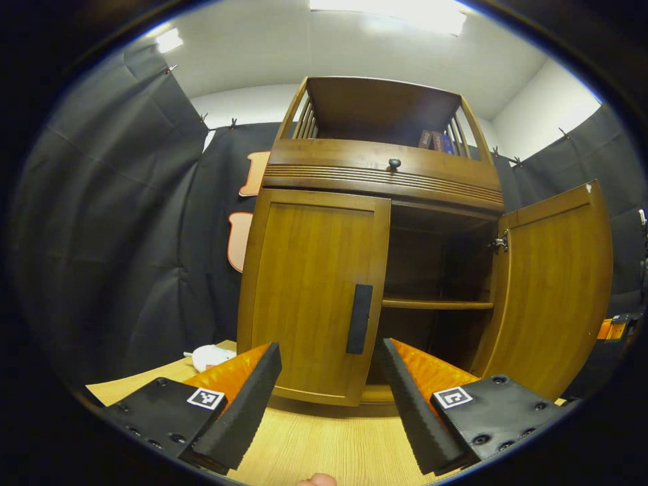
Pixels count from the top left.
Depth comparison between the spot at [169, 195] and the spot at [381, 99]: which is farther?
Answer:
spot at [169, 195]
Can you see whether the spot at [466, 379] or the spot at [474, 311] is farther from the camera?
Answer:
spot at [474, 311]
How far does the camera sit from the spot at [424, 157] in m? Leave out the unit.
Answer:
0.419
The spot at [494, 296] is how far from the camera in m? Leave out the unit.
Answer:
0.353
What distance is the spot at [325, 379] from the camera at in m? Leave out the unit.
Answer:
0.366
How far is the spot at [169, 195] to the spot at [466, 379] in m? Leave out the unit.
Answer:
1.171
